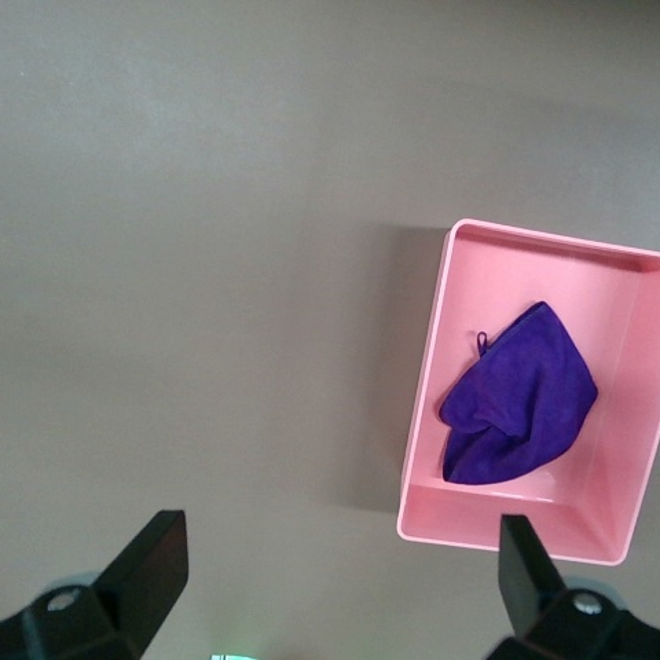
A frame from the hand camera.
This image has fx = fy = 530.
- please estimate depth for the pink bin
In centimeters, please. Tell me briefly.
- About 51.6 cm.
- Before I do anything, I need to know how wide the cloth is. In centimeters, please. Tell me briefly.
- Around 13.8 cm across.
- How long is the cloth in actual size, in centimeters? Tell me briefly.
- Around 19.9 cm long.
